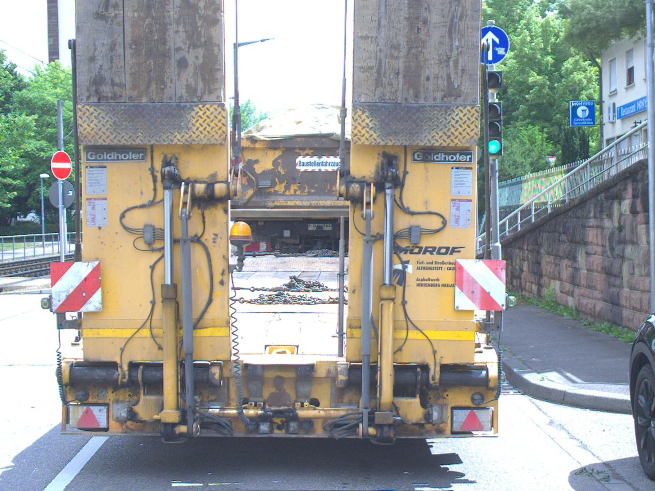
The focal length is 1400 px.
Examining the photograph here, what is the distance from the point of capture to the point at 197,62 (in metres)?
7.54

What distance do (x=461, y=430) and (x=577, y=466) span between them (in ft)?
3.58

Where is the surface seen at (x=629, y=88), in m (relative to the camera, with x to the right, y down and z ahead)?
(11.43, -5.90, 53.15)

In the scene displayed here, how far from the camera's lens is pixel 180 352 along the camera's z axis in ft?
25.2

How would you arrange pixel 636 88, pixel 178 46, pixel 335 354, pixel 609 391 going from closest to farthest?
pixel 178 46
pixel 335 354
pixel 609 391
pixel 636 88

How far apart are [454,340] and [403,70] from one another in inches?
58.9

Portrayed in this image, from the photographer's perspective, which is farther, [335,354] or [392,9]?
[335,354]

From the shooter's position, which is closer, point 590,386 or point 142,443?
point 142,443

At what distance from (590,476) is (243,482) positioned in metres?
2.02

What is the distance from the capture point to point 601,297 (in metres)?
16.8

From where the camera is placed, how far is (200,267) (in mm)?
7731

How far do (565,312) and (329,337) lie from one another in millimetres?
10823

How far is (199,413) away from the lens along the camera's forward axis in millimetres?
7718

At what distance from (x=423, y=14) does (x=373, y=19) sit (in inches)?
10.7

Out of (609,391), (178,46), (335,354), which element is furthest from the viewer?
(609,391)

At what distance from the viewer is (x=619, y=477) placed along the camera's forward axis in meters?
8.27

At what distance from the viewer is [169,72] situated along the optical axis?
7.52 m

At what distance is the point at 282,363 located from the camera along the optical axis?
8081 mm

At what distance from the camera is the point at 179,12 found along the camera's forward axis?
7499mm

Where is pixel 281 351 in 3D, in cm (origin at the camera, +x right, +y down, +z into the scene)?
(-27, 62, 826)

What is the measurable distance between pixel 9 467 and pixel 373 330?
2.49m

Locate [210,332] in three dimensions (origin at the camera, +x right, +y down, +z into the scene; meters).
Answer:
(-0.65, 0.48, 7.72)
